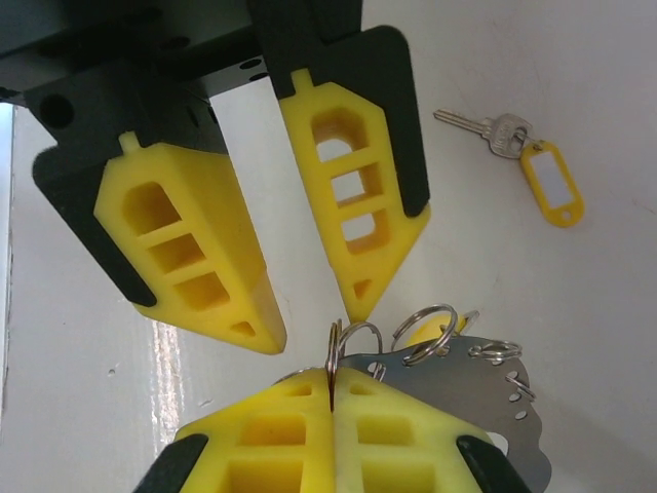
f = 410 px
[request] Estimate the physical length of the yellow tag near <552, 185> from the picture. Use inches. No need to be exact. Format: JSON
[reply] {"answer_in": 2}
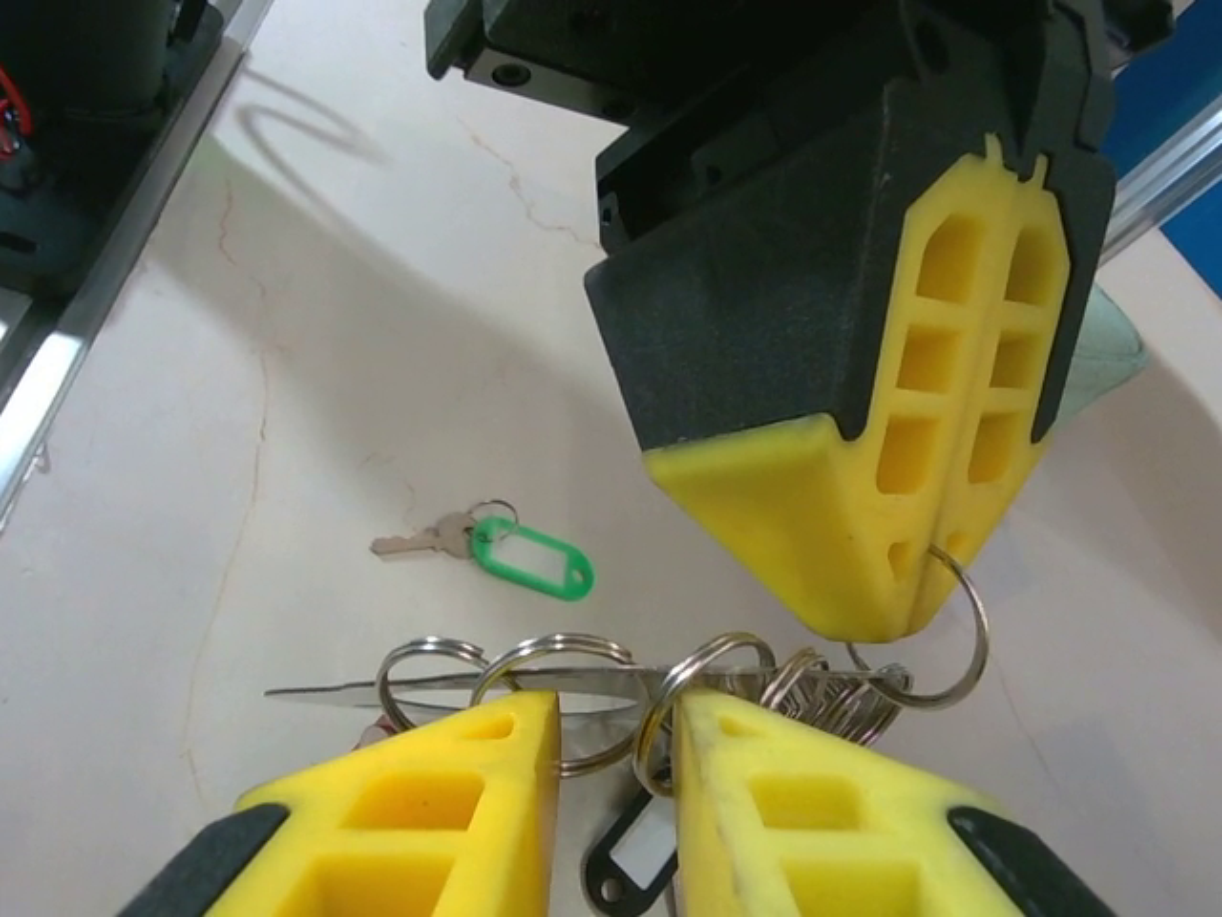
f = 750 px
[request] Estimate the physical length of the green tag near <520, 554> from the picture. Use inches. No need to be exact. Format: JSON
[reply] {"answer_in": 2}
